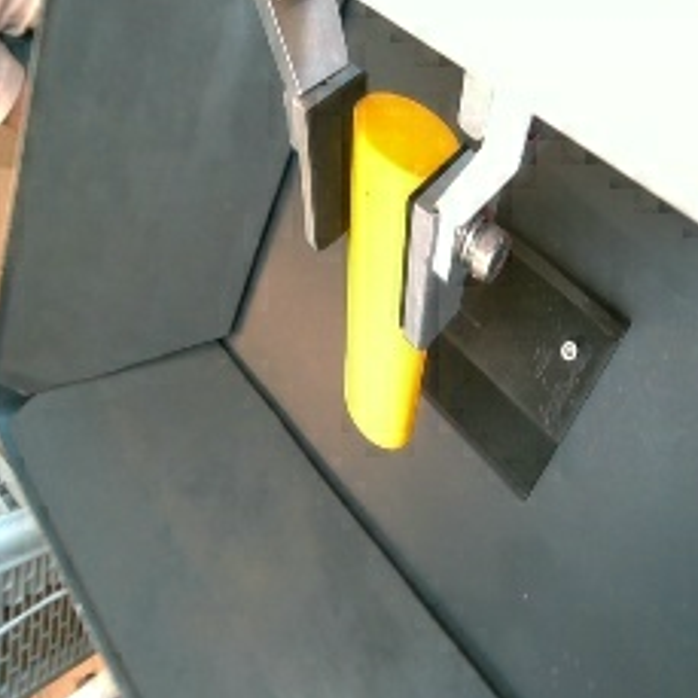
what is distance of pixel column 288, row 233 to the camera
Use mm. 448mm
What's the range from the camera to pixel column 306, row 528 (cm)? 41.7cm
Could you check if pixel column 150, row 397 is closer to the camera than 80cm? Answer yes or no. Yes
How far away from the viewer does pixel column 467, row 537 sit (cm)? 37.2cm
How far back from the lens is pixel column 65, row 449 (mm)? 465mm
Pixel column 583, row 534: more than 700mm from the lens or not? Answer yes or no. No
